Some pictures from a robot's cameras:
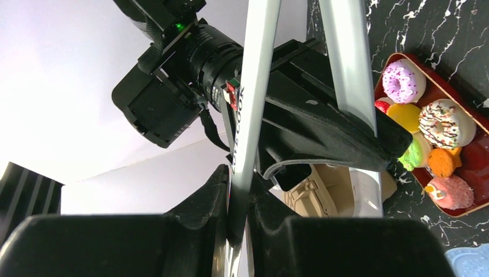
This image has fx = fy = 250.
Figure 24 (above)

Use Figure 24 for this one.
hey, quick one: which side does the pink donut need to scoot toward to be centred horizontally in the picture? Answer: Left.
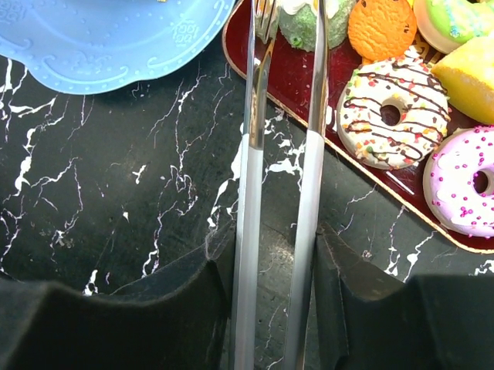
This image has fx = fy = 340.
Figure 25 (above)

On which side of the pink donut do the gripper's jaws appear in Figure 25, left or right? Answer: Left.
